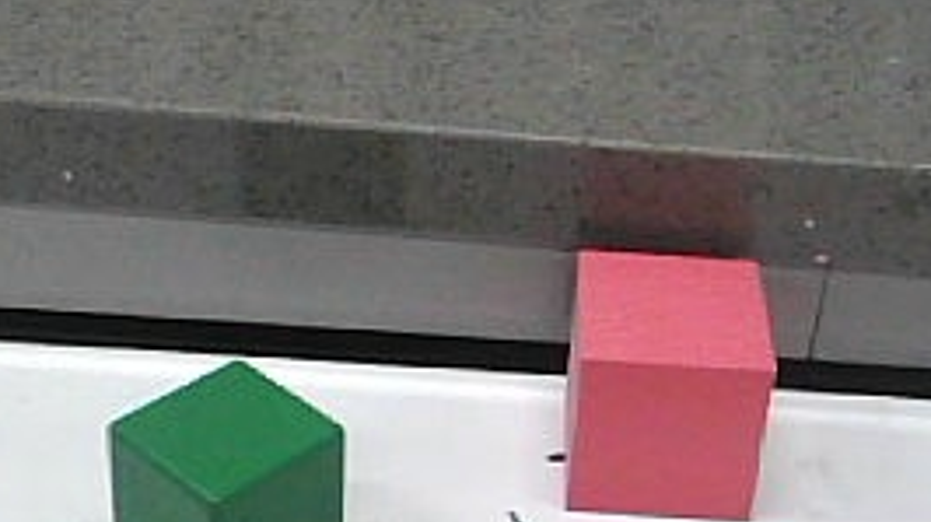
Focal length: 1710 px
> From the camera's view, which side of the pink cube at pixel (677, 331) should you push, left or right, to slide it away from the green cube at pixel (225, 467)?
Left
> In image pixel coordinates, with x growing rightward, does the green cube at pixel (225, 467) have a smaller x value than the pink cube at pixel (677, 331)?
Yes
